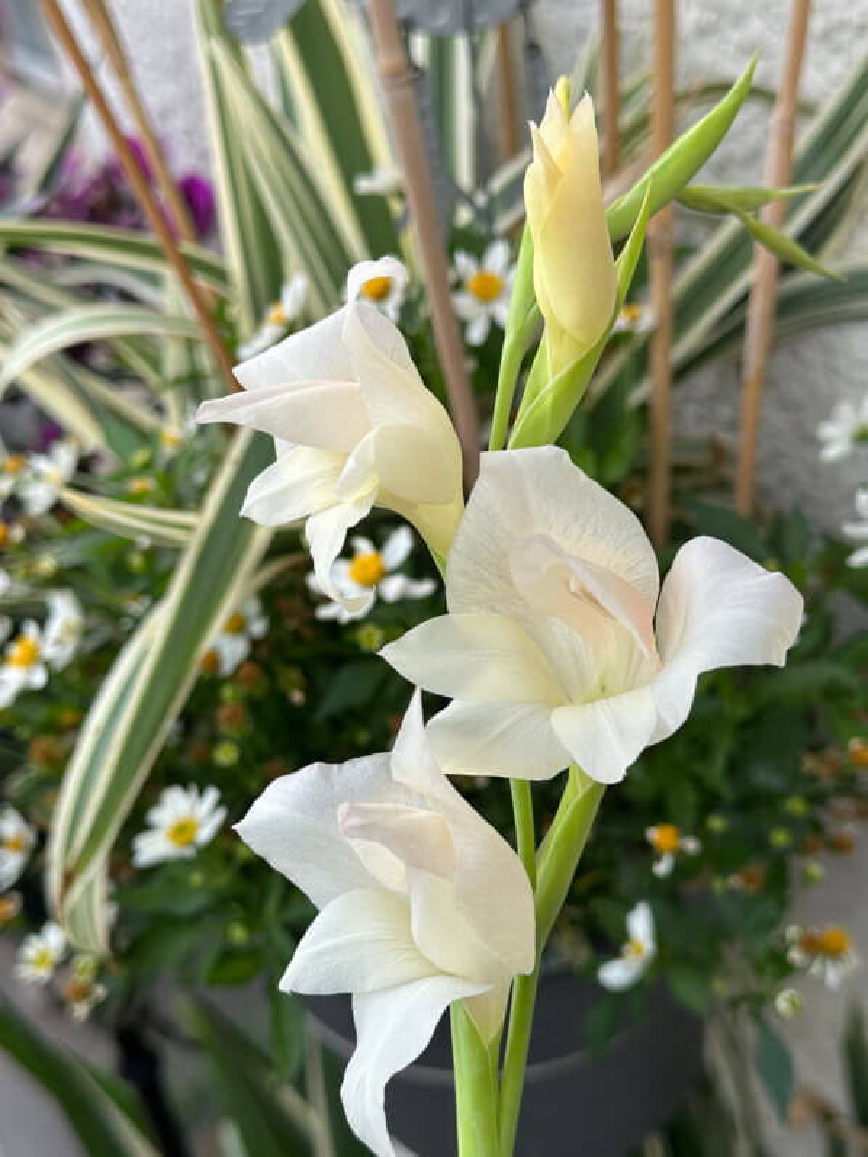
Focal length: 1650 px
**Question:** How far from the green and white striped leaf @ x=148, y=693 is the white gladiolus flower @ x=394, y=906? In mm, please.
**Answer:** 328 millimetres

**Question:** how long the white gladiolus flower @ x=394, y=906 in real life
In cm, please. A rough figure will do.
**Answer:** 9 centimetres

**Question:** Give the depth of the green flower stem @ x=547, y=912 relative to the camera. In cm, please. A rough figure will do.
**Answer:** 40 centimetres

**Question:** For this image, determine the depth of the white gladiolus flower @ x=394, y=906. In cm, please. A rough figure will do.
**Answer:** 40 centimetres

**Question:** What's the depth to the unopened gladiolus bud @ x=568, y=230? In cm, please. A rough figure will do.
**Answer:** 37 centimetres

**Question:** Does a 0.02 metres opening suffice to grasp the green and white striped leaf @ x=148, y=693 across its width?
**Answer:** no

